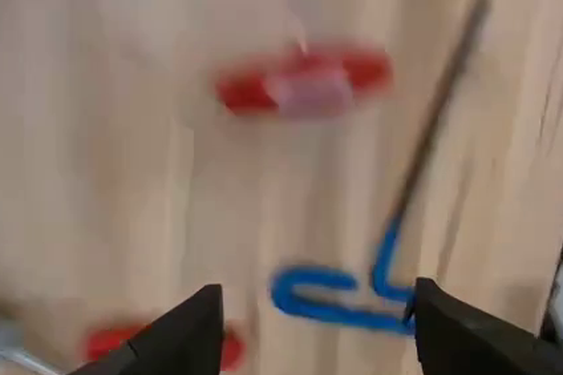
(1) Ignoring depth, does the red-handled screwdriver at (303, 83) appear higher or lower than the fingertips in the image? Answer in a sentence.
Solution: The red-handled screwdriver at (303, 83) is higher in the image.
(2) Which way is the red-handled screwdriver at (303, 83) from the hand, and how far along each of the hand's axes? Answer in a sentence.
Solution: To touch the red-handled screwdriver at (303, 83), the robot must shift its gripper 0.1 centimetres left, 5.2 centimetres up and 10.9 centimetres forward.
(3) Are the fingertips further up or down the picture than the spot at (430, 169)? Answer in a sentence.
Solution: In the picture, the fingertips appear further down.
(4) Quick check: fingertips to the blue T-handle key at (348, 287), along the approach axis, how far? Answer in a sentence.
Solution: Projected onto the approach axis, the distance from the fingertips to the blue T-handle key at (348, 287) comes to 11.8 centimetres.
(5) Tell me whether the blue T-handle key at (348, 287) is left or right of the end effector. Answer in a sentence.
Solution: In the photo, the blue T-handle key at (348, 287) is found to the right of the gripper.
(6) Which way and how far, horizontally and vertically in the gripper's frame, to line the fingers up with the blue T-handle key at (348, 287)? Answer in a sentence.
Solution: To line the gripper up with the blue T-handle key at (348, 287) in its own frame, it should move 2.7 centimetres right and 5.6 centimetres down.
